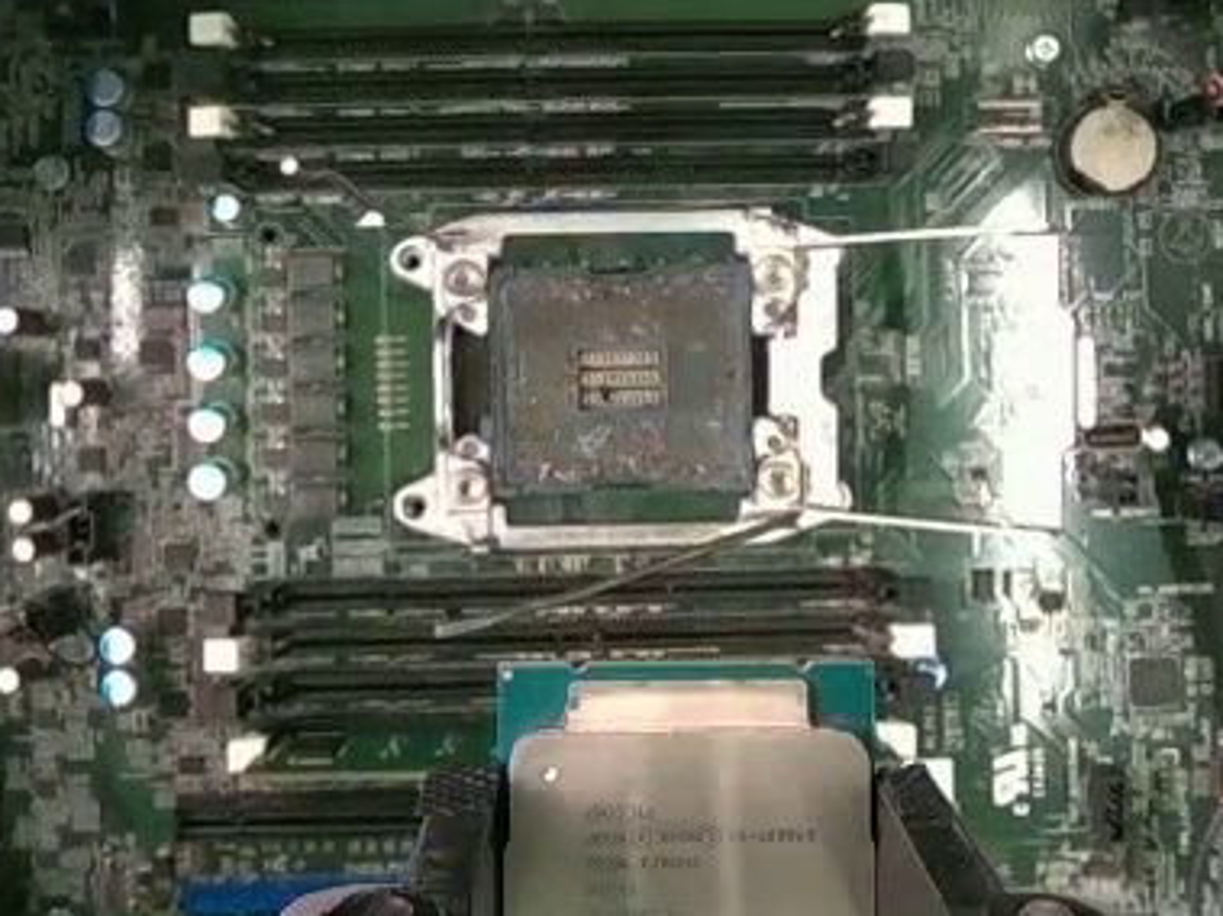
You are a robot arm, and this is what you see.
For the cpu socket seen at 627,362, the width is 86 millimeters.
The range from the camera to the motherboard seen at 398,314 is 290 millimeters.
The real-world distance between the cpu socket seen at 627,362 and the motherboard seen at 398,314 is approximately 53 millimeters.
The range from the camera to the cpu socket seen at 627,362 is 289 millimeters.
